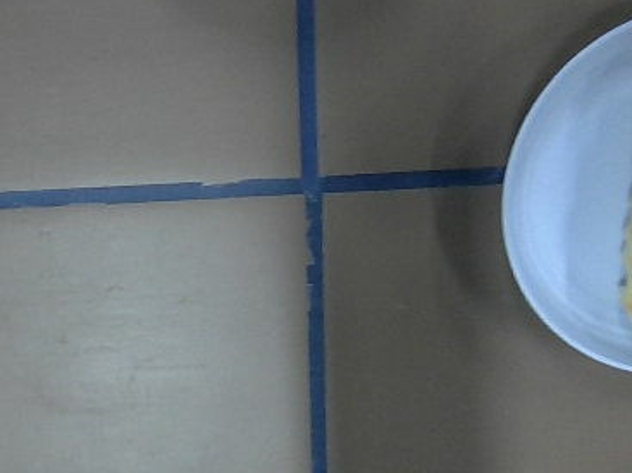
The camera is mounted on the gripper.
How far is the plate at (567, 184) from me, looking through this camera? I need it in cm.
The camera is 49.0 centimetres from the plate at (567, 184).

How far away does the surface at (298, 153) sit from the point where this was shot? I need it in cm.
The depth is 47.2 centimetres.

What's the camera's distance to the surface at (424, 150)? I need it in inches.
18.9 inches or so.

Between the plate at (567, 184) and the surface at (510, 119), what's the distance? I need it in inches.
Straight line: 2.1 inches.

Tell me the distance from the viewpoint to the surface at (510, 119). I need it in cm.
Its depth is about 48.5 centimetres.

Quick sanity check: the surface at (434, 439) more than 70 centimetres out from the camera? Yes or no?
no

